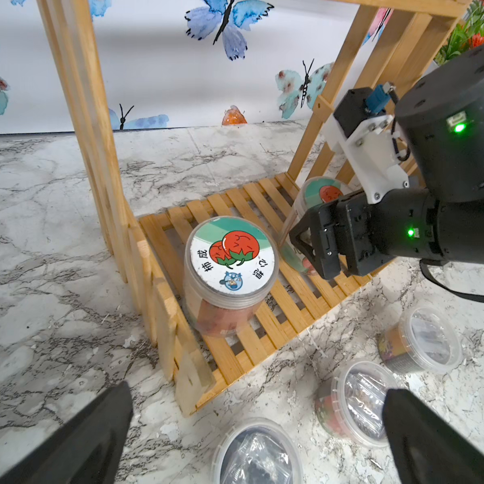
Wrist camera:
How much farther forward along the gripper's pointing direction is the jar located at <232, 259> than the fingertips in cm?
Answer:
14.0
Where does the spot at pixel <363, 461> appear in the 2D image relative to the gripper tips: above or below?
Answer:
below
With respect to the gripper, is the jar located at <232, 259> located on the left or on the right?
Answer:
left
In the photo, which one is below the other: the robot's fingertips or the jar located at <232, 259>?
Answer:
the robot's fingertips
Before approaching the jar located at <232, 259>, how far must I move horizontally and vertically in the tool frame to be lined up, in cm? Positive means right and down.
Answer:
[-2.0, 2.6]
